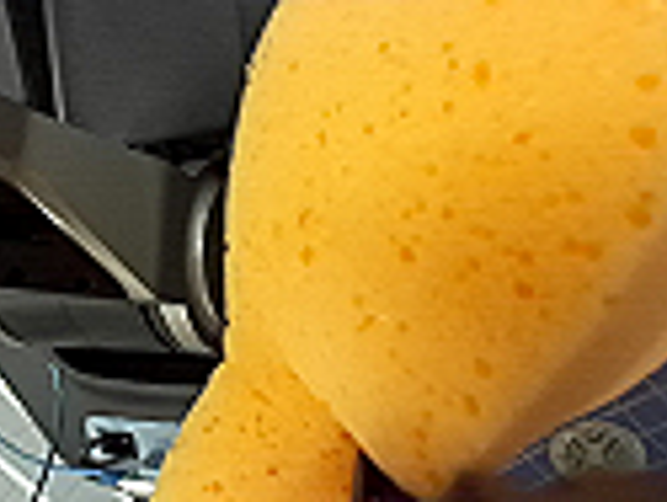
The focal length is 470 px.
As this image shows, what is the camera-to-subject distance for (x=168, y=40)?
1.115 ft

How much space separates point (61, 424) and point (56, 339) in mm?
197

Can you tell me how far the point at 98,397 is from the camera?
41.2 centimetres

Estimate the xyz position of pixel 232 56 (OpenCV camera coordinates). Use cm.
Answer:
(-7.2, -13.7, 32.8)

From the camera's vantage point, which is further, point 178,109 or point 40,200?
point 178,109

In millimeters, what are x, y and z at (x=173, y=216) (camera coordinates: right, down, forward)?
(-88, -19, 254)

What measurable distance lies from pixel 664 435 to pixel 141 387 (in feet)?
2.291

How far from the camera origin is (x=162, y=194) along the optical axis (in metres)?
0.248

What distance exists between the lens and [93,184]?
0.700 feet

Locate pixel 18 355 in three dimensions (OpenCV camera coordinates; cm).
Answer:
(-29.5, 9.7, 42.7)

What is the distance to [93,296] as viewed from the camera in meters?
0.222

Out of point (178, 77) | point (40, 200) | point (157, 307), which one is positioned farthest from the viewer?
point (178, 77)

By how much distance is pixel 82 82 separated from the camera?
369 mm

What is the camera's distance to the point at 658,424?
0.655 m

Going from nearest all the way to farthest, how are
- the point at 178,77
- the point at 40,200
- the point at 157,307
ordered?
the point at 40,200 < the point at 157,307 < the point at 178,77

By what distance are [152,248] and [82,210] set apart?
41 millimetres

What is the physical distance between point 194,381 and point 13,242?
0.610 feet

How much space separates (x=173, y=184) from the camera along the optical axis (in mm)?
254

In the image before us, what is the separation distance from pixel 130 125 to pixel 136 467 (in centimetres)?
29.3

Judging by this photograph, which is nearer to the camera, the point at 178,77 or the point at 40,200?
the point at 40,200

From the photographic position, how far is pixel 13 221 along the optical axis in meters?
0.200

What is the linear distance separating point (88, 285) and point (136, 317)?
0.171 feet

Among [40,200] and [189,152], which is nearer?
[40,200]
